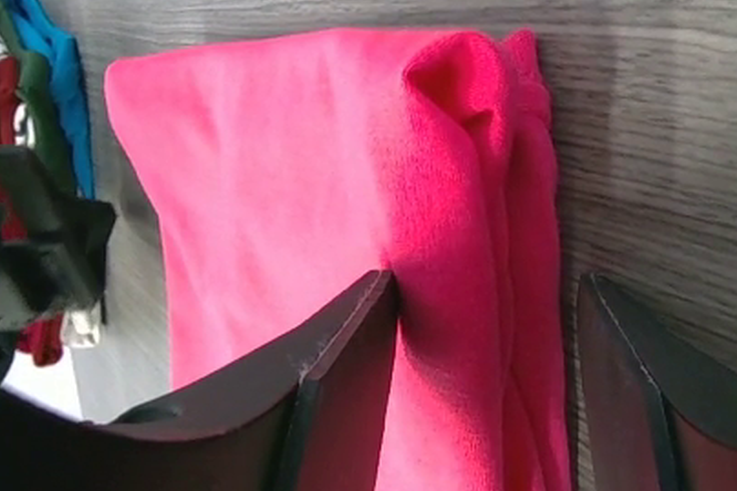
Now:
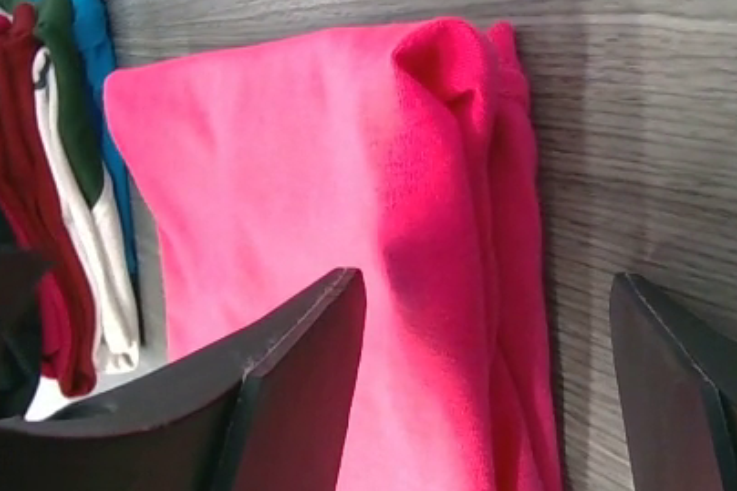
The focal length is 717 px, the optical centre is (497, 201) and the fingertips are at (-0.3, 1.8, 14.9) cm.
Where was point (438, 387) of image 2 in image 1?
[447, 423]
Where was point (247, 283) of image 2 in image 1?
[249, 290]
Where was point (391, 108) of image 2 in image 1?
[403, 126]
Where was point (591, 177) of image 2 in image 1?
[616, 201]
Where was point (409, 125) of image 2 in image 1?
[422, 146]
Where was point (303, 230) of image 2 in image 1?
[308, 241]
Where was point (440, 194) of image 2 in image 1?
[454, 218]
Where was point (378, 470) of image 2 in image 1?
out of view
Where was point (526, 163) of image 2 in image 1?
[546, 183]
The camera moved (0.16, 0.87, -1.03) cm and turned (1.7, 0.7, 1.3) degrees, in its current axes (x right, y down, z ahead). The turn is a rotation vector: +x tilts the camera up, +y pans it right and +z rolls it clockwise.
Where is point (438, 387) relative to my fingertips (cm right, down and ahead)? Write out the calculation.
In image 1: (447, 423)
Lens distortion: small
Corrected for the turn = (447, 423) rotated by (-1.7, -0.7, -1.3) degrees = (443, 448)
Disparity in y = 448 − 387 = 61 px
Pixels from centre = 448 − 201 = 247 px
Depth = (focal length × move down − pixels from centre × move ahead) / disparity = (717 × 0.87 − 247 × (-1.03)) / 61 = (623.79 − (-254.41)) / 61 = 878.2 / 61 = 14.4 cm
Right of the camera = (x − centre x) × depth / focal length = (438 − 497) × 14.4 / 717 = -1.2 cm
Down from the camera = (y − centre y) × depth / focal length = (387 − 201) × 14.4 / 717 = 3.7 cm
From the fingertips = (right, down, depth) − fingertips = (-1.2, 3.7, 14.4) − (-0.3, 1.8, 14.9) = (-0.9, 1.9, -0.5) cm
Is that point where the fingertips would close? yes
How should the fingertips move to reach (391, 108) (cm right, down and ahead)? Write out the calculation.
In image 1: (403, 126)
Lens distortion: small
Corrected for the turn = (403, 126) rotated by (-1.7, -0.7, -1.3) degrees = (393, 150)
Disparity in y = 150 − 108 = 42 px
Pixels from centre = 150 − 201 = -51 px
Depth = (focal length × move down − pixels from centre × move ahead) / disparity = (717 × 0.87 − (-51) × (-1.03)) / 42 = (623.79 − 52.53) / 42 = 571.26 / 42 = 13.6 cm
Right of the camera = (x − centre x) × depth / focal length = (391 − 497) × 13.6 / 717 = -2.0 cm
Down from the camera = (y − centre y) × depth / focal length = (108 − 201) × 13.6 / 717 = -1.8 cm
From the fingertips = (right, down, depth) − fingertips = (-2.0, -1.8, 13.6) − (-0.3, 1.8, 14.9) = (-1.7, -3.6, -1.3) cm
Is that point where the fingertips would close? no
